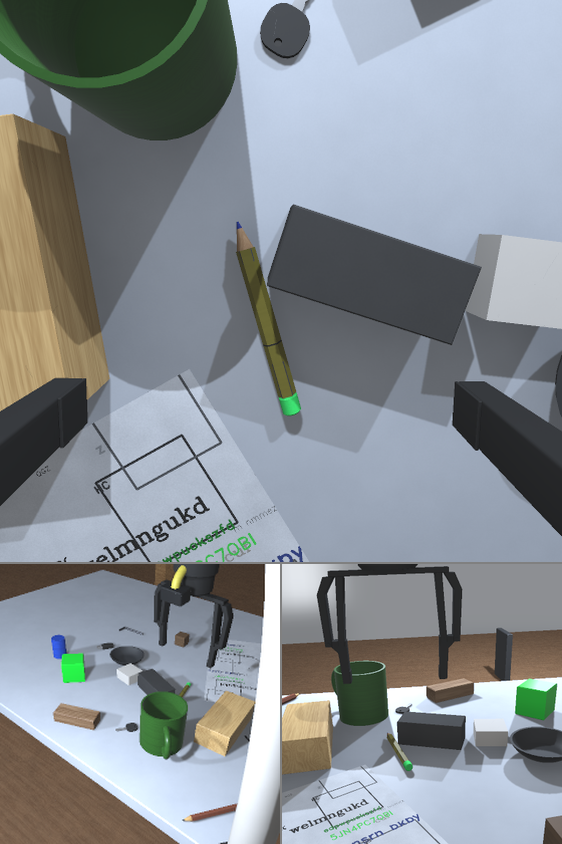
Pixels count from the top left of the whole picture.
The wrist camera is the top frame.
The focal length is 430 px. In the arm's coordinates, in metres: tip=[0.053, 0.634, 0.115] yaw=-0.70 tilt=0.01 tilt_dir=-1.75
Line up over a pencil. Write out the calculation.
Pencil: pixel (267, 323)
Going straight down, the gripper lands at: (271, 327)
Error right in the image ≈ -0.003 m
Error up in the image ≈ 0.002 m
Image right, in the arm's axes = (cos(yaw), sin(yaw)) = (cos(-0.70), sin(-0.70)) = (0.765, -0.644)
Image up, in the arm's axes = (-sin(yaw), cos(yaw)) = (0.644, 0.765)
Move = error right × image right + error up × image up = -0.003 × (0.765, -0.644) + 0.002 × (0.644, 0.765) = (-0.001, 0.003) m
New position = tip + move = (0.053, 0.634) + (-0.001, 0.003) = (0.052, 0.637) m
Distance to move = √((-0.001)² + 0.003²) = 0.003 m
Already lined up (within 0.02 m)? 0.003 < 0.02, so yes
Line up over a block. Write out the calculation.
Block: pixel (43, 268)
Going straight down, the gripper lands at: (271, 327)
Error right in the image ≈ -0.094 m
Error up in the image ≈ 0.032 m
Image right, in the arm's axes = (cos(yaw), sin(yaw)) = (cos(-0.70), sin(-0.70)) = (0.765, -0.644)
Image up, in the arm's axes = (-sin(yaw), cos(yaw)) = (0.644, 0.765)
Move = error right × image right + error up × image up = -0.094 × (0.765, -0.644) + 0.032 × (0.644, 0.765) = (-0.051, 0.085) m
New position = tip + move = (0.053, 0.634) + (-0.051, 0.085) = (0.002, 0.719) m
Distance to move = √((-0.051)² + 0.085²) = 0.099 m
Already lined up (within 0.02 m)? 0.099 ≥ 0.02, so no
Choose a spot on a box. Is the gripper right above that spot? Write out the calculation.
Box: pixel (371, 275)
Going straight down, the gripper lands at: (271, 327)
Error right in the image ≈ 0.044 m
Error up in the image ≈ 0.029 m
Image right, in the arm's axes = (cos(yaw), sin(yaw)) = (cos(-0.70), sin(-0.70)) = (0.765, -0.644)
Image up, in the arm's axes = (-sin(yaw), cos(yaw)) = (0.644, 0.765)
Move = error right × image right + error up × image up = 0.044 × (0.765, -0.644) + 0.029 × (0.644, 0.765) = (0.052, -0.006) m
New position = tip + move = (0.053, 0.634) + (0.052, -0.006) = (0.105, 0.628) m
Distance to move = √(0.052² + (-0.006)²) = 0.052 m
Lined up (within 0.02 m)? 0.052 ≥ 0.02, so no
